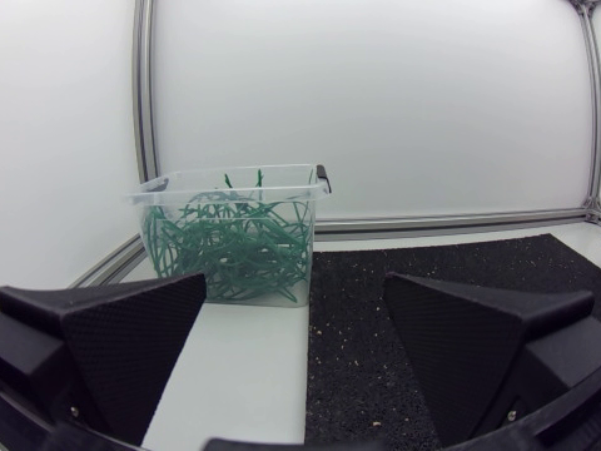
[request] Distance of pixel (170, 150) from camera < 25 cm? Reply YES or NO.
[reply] NO.
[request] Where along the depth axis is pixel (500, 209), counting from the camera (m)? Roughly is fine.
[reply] 0.63 m.
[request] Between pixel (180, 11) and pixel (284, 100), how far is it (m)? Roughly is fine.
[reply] 0.35 m.
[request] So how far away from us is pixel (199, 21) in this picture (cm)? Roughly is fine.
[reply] 50 cm.
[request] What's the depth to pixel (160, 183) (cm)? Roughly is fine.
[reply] 44 cm.
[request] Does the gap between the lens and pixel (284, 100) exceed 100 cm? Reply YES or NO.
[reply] NO.
